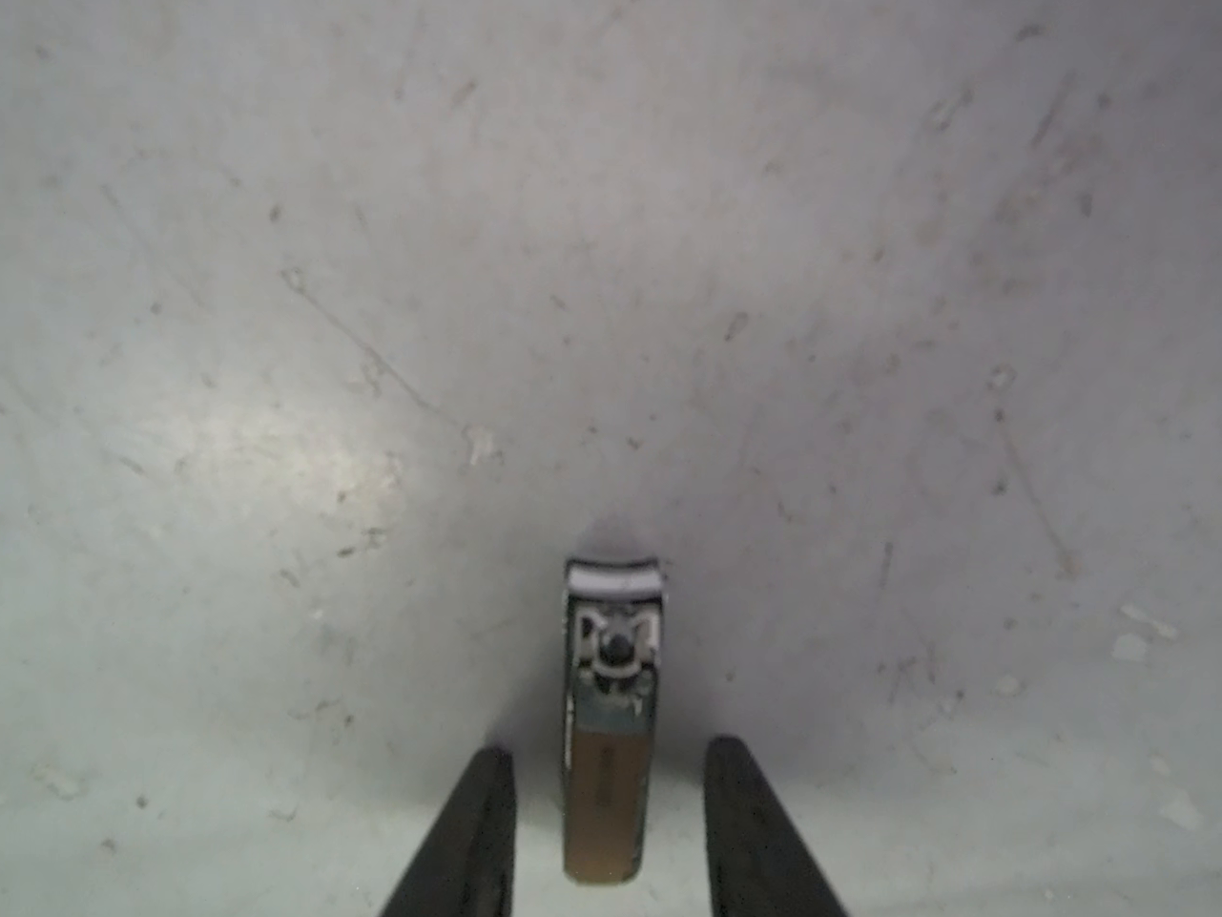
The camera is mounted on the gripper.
| the small clipper near (611, 594) span across (millimeters) | 12 |
